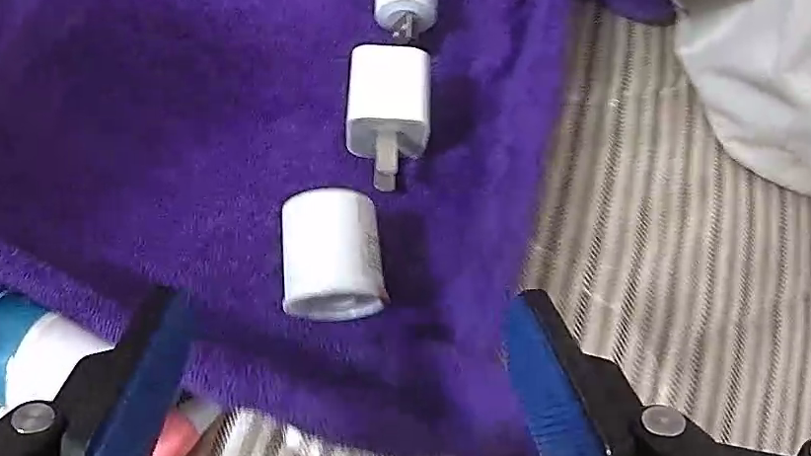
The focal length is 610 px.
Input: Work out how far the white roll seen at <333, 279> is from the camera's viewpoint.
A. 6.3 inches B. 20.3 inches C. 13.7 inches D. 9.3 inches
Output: A
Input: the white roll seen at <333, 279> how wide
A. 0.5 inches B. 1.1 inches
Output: B
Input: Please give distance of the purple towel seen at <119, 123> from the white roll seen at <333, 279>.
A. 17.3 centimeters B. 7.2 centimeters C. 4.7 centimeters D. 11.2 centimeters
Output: D
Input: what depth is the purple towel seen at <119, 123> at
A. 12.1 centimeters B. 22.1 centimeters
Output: B
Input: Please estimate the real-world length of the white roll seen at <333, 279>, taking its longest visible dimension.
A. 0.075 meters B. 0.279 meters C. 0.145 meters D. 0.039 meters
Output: D
